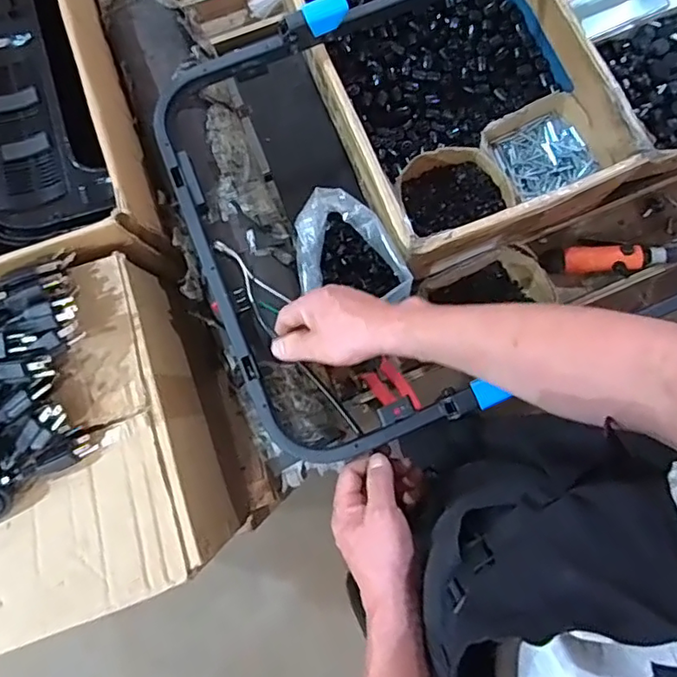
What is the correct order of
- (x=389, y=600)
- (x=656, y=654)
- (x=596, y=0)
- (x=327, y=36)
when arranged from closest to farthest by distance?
(x=656, y=654), (x=389, y=600), (x=327, y=36), (x=596, y=0)

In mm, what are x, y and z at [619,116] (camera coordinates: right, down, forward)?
(371, -293, 693)

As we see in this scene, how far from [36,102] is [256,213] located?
0.320 metres

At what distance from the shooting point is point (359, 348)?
0.551 metres

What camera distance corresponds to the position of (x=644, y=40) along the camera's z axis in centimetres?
80.4

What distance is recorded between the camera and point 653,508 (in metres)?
0.366

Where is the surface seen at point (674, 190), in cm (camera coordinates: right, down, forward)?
(53.3, -23.7, 84.7)

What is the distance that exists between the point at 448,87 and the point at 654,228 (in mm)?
405

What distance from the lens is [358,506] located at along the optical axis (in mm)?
601

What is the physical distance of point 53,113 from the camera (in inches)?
27.92

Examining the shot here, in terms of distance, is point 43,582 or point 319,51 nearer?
point 43,582

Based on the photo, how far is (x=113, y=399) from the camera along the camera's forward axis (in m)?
0.635

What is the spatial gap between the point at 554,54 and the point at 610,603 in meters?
0.748

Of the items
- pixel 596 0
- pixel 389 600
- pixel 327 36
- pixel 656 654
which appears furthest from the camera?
pixel 596 0

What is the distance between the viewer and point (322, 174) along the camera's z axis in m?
0.998

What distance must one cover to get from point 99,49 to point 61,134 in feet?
0.389

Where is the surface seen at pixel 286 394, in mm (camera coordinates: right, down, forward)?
(-56, 55, 658)

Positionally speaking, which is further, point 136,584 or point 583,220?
point 583,220

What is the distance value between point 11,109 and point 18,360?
1.174 feet

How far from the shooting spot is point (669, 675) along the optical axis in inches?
10.11

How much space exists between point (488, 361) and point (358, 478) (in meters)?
0.214

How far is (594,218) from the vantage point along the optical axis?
88.6 cm

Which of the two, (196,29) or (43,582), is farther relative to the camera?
(196,29)
